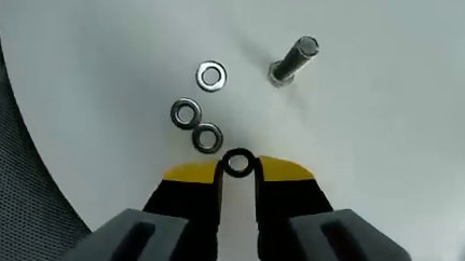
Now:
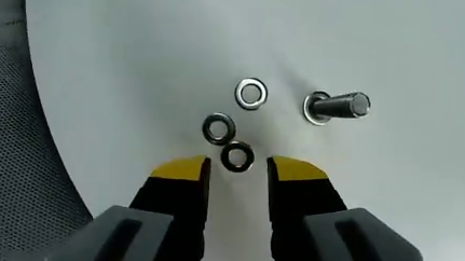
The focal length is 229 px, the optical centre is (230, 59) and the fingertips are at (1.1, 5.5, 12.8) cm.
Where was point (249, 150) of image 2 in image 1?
[218, 131]
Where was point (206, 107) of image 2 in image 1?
[171, 94]
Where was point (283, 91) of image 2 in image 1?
[242, 63]
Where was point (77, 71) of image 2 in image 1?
[51, 79]
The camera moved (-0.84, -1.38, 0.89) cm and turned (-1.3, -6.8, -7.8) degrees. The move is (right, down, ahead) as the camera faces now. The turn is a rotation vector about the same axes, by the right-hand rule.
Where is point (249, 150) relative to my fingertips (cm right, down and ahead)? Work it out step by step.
Same point in image 1: (218, 131)
Lens distortion: too large to triangulate
Estimated depth ≈ 12.6 cm
Right of the camera ≈ 1.1 cm
Down from the camera ≈ 5.4 cm
Offset = (right, down, depth) - fingertips = (1.1, 5.4, 12.6) - (1.1, 5.5, 12.8) = (0.0, -0.1, -0.2) cm
Would the fingertips close on that exact spot? yes
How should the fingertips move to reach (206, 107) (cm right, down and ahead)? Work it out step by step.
Same point in image 1: (171, 94)
Lens distortion: small
Corrected for the turn = (171, 94) rotated by (1.3, 6.8, 7.8) degrees = (196, 82)
Shift in y = 82 - 107 = -25 px
Pixels from centre = 82 - 59 = 23 px
Depth = (focal length · move down - pixels from centre · move ahead) / shift = (229 · (-1.38) - 23 · 0.89) / (-25) = (-316.02 - 20.47) / (-25) = -336.49 / (-25) = 13.5 cm
Right of the camera = (x - centre x) · depth / focal length = (206 - 230) · 13.5 / 229 = -1.4 cm
Down from the camera = (y - centre y) · depth / focal length = (107 - 59) · 13.5 / 229 = 2.8 cm
Offset = (right, down, depth) - fingertips = (-1.4, 2.8, 13.5) - (1.1, 5.5, 12.8) = (-2.5, -2.7, 0.7) cm
Would the fingertips close on that exact spot? no
